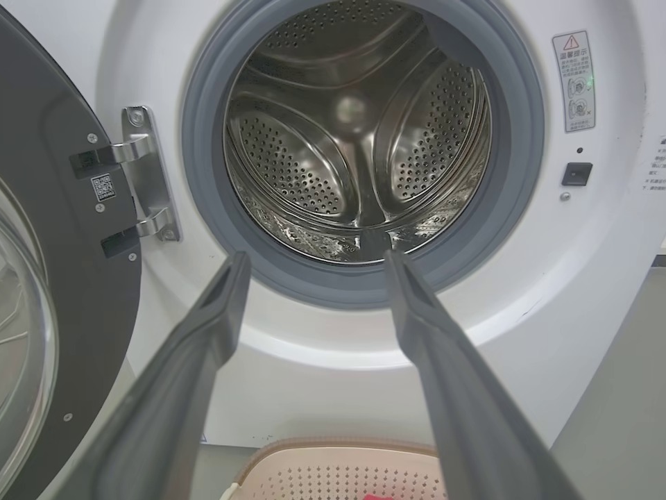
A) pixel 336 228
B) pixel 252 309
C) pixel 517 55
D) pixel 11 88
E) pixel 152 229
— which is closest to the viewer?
pixel 11 88

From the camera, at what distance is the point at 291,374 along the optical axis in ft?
1.478

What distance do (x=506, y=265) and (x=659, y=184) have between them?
0.483 ft

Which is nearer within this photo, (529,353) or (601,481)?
(529,353)

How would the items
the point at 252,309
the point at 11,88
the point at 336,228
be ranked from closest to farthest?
the point at 11,88, the point at 252,309, the point at 336,228

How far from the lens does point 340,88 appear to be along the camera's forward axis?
27.17 inches

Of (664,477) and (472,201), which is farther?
(664,477)

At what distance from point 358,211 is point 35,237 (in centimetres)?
62.5

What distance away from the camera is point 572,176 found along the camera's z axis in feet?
1.041

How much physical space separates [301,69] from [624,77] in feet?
1.796

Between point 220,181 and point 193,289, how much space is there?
0.456 feet

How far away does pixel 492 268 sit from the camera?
1.235 feet

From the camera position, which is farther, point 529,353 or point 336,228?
point 336,228

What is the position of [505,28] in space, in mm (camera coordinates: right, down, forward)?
(135, -173, 261)

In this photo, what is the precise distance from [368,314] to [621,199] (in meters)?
0.275

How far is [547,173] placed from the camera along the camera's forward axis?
31.9 cm

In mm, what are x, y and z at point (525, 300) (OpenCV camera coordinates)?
(212, 55, 382)

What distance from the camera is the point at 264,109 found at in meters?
0.691

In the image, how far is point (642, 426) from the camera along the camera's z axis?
1.943 ft

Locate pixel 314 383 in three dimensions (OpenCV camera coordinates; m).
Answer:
(-0.024, 0.176, 0.457)

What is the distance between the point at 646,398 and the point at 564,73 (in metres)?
0.689

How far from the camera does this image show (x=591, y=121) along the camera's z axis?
293 millimetres

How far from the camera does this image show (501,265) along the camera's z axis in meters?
0.373
